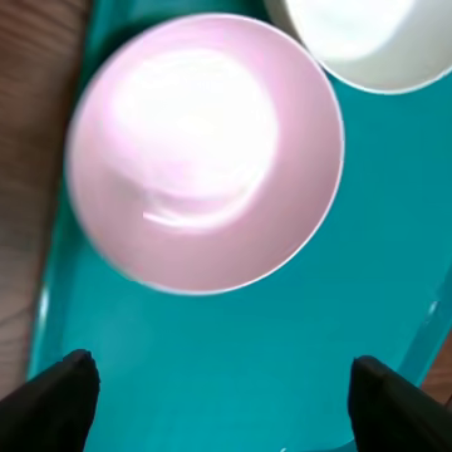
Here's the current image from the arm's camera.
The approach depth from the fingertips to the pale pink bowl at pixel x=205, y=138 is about 13.1 cm.
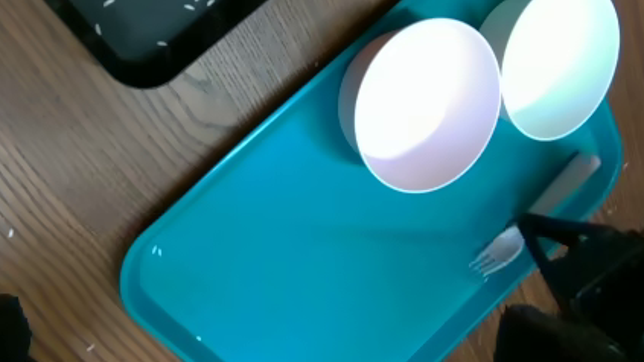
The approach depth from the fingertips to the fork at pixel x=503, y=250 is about 30.3 cm.
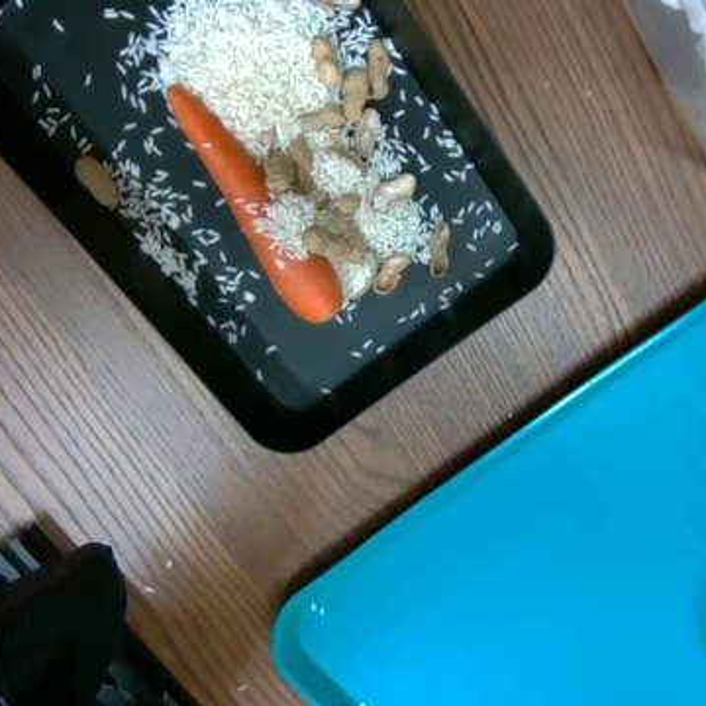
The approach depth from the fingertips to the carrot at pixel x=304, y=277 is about 23.6 cm.
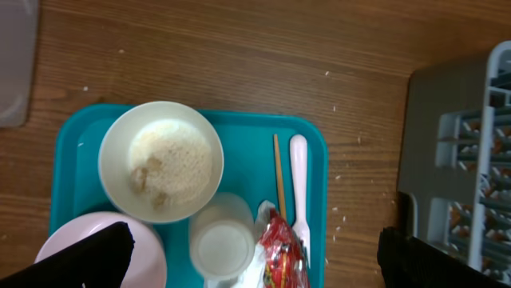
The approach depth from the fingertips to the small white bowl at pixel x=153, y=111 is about 18.7 cm.
